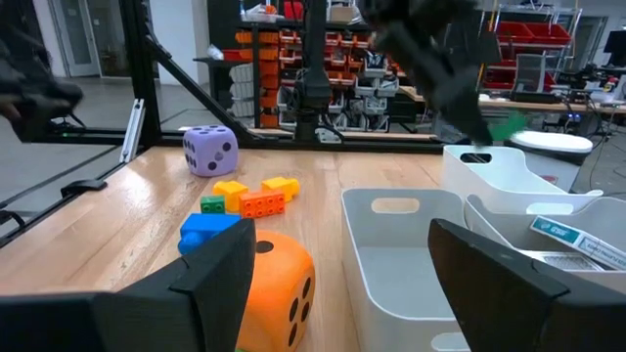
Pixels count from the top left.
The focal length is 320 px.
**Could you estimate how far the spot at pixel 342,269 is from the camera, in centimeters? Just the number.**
35.4

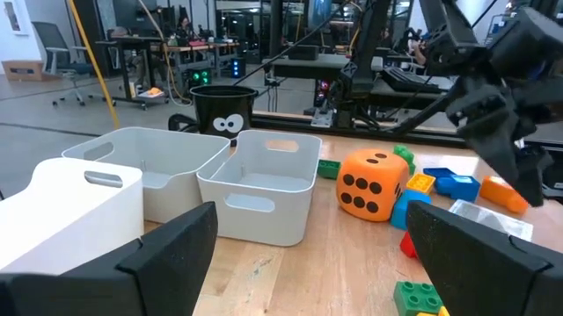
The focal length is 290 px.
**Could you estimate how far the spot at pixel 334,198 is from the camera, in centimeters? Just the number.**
45.1

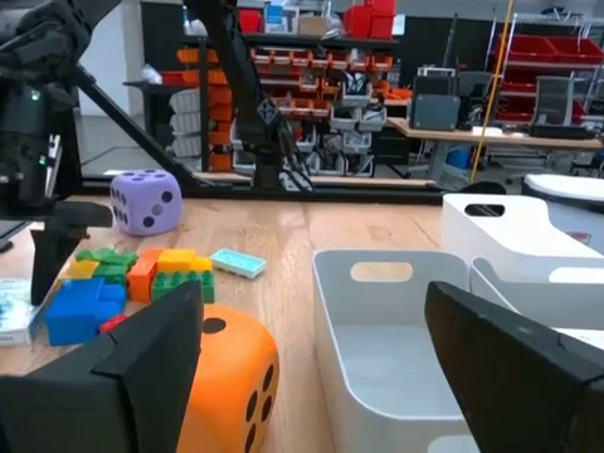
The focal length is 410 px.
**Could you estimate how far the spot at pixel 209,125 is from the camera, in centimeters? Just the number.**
275.5

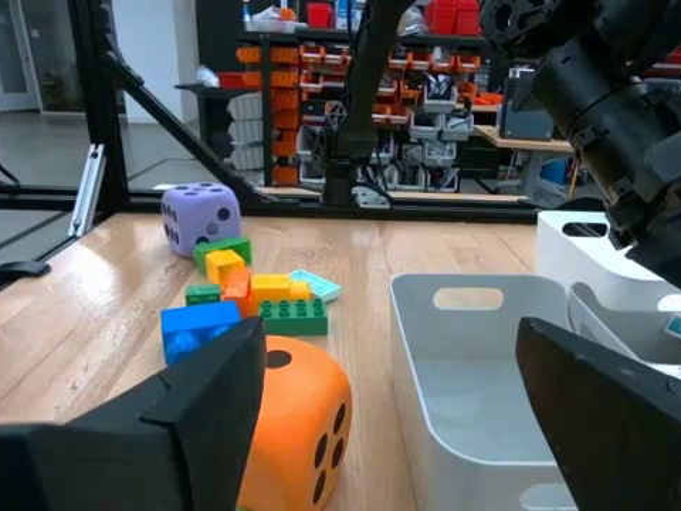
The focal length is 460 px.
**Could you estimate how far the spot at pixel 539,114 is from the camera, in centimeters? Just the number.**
227.6

